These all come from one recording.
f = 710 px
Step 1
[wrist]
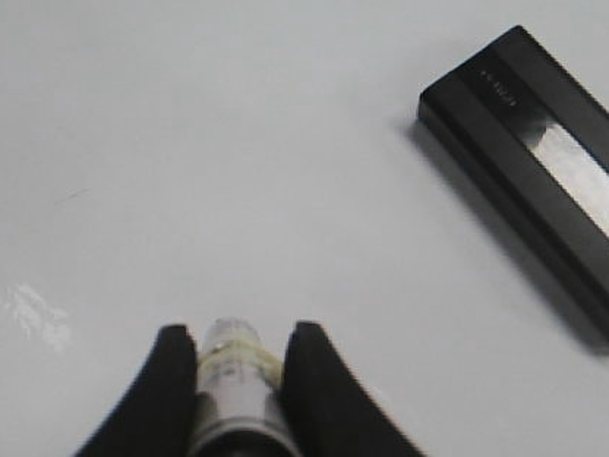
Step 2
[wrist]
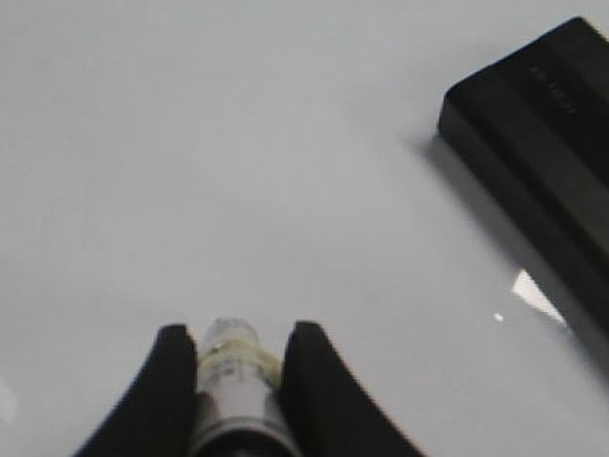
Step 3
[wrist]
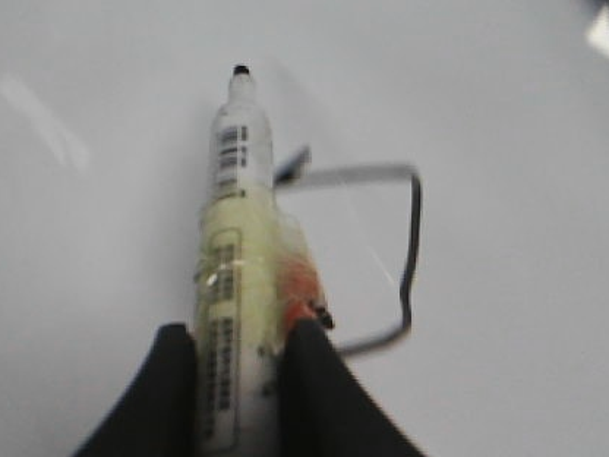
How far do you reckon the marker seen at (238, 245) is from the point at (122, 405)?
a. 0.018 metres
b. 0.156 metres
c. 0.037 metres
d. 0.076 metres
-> c
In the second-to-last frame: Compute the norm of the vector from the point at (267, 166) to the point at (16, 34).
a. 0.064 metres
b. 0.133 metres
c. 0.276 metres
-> b
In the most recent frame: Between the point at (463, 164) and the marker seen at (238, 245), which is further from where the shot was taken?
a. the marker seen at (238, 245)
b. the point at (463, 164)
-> b
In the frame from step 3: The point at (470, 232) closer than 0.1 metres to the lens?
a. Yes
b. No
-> b
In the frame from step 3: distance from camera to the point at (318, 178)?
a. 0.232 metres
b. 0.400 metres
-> a
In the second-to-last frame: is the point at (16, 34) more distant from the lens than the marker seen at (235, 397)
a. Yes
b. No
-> a
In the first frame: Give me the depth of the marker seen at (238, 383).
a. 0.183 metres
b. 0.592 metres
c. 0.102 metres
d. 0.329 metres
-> c
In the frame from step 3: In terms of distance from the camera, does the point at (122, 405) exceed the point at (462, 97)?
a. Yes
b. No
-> b
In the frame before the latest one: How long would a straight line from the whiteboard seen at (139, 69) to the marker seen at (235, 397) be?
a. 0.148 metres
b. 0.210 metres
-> b
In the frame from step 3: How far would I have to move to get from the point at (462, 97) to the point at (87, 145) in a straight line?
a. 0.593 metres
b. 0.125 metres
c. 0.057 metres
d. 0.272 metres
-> b
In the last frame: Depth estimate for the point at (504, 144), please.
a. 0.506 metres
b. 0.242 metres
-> b
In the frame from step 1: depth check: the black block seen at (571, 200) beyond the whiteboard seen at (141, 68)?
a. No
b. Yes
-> a
